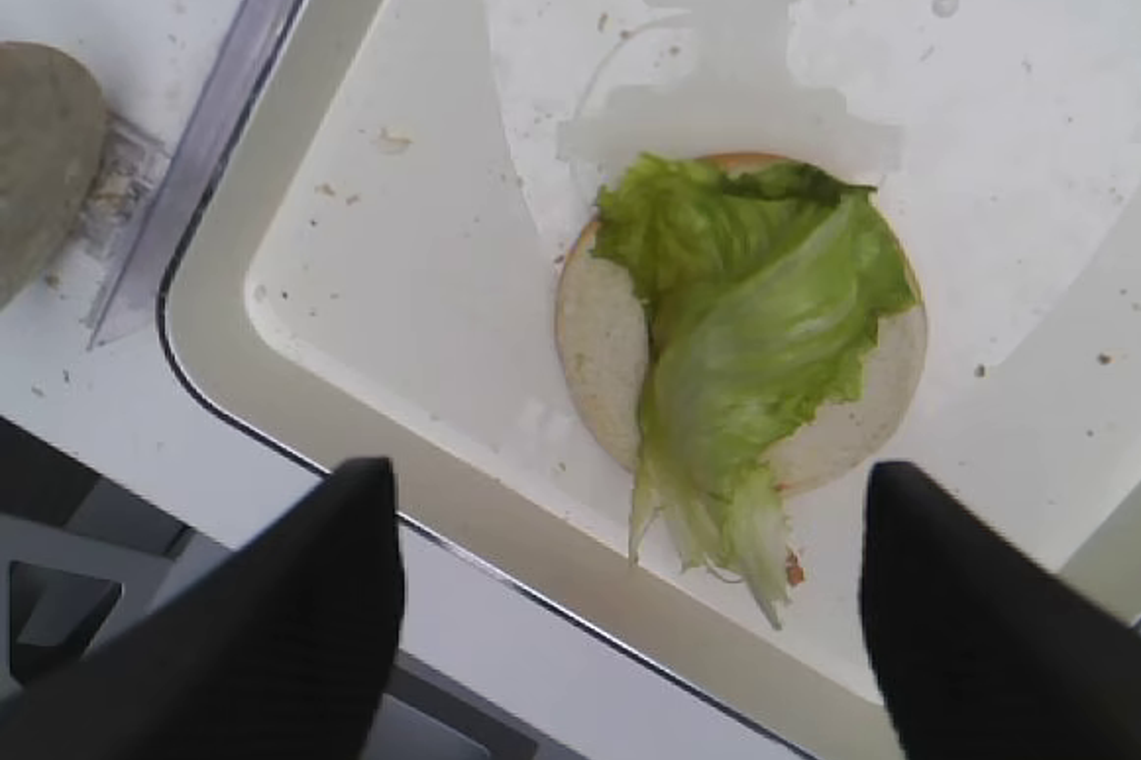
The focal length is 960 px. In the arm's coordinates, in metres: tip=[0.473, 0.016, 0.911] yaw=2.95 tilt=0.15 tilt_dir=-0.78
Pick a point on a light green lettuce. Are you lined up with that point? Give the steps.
Light green lettuce: at (757, 321)
Where the gripper would land: (689, 279)
Error right in the picture ≈ 0.015 m
Error up in the picture ≈ -0.006 m
Picture right, in the arm's axes = (cos(yaw), sin(yaw)) = (cos(2.95), sin(2.95)) = (-0.982, 0.190)
Picture up, in the arm's axes = (-sin(yaw), cos(yaw)) = (-0.190, -0.982)
Move = error right · picture right + error up · picture up = 0.015 · (-0.982, 0.190) + (-0.006) · (-0.190, -0.982) = (-0.014, 0.009) m
Goal = tip + move = (0.473, 0.016) + (-0.014, 0.009) = (0.459, 0.025) m
Distance to move = √((-0.014)² + 0.009²) = 0.017 m
Lined up (within 0.02 m)? 0.017 < 0.02, so yes
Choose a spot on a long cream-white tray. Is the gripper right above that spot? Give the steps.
Long cream-white tray: at (374, 242)
Where the gripper would land: (689, 279)
Error right in the picture ≈ -0.086 m
Error up in the picture ≈ -0.001 m
Picture right, in the arm's axes = (cos(yaw), sin(yaw)) = (cos(2.95), sin(2.95)) = (-0.982, 0.190)
Picture up, in the arm's axes = (-sin(yaw), cos(yaw)) = (-0.190, -0.982)
Move = error right · picture right + error up · picture up = -0.086 · (-0.982, 0.190) + (-0.001) · (-0.190, -0.982) = (0.085, -0.015) m
Goal = tip + move = (0.473, 0.016) + (0.085, -0.015) = (0.558, 0.001) m
Distance to move = √(0.085² + (-0.015)²) = 0.086 m
Lined up (within 0.02 m)? 0.086 ≥ 0.02, so no
